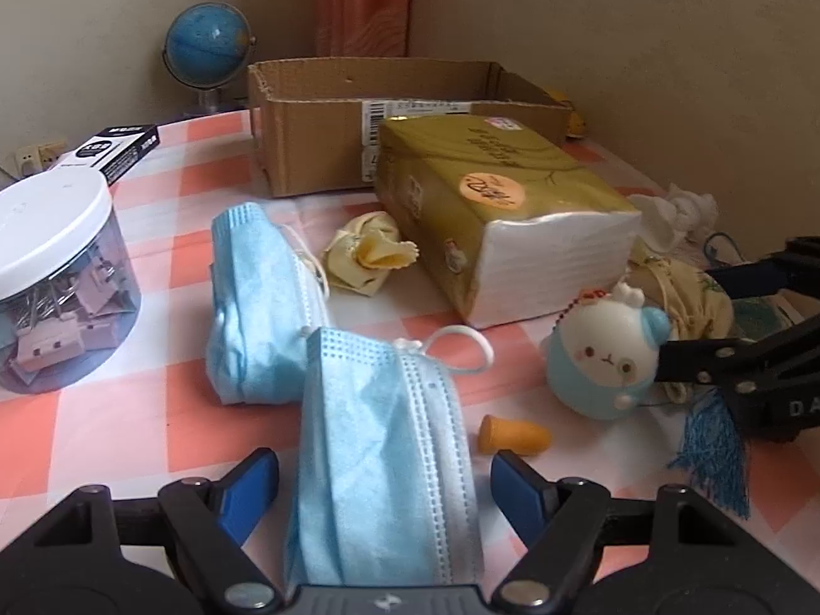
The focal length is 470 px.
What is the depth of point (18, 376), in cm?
16.9
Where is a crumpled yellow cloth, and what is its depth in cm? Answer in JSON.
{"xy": [368, 251], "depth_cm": 20.7}
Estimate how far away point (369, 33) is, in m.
0.742
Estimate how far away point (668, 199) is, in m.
0.305
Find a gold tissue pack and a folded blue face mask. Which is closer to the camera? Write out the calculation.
Gold tissue pack: at (493, 207), depth ≈ 18.4 cm
Folded blue face mask: at (380, 440), depth ≈ 13.5 cm
Comparison: 13.5 < 18.4
Answer: folded blue face mask
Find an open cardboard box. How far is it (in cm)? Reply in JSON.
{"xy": [317, 132], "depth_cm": 26.5}
